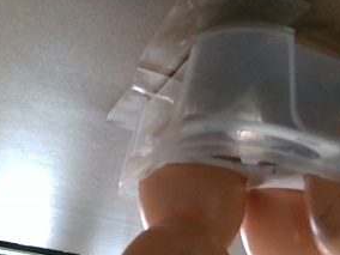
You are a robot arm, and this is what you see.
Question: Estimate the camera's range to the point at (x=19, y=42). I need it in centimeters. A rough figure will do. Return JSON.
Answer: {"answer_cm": 17}

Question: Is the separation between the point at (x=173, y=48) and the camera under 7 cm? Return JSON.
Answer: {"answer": false}

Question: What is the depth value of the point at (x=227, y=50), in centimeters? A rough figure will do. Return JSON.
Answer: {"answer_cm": 13}

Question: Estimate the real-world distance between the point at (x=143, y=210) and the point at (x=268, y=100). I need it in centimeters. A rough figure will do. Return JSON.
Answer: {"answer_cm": 7}

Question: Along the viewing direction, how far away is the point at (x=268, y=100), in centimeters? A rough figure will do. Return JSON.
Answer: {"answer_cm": 12}

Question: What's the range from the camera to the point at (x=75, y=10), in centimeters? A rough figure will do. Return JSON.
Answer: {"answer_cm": 14}

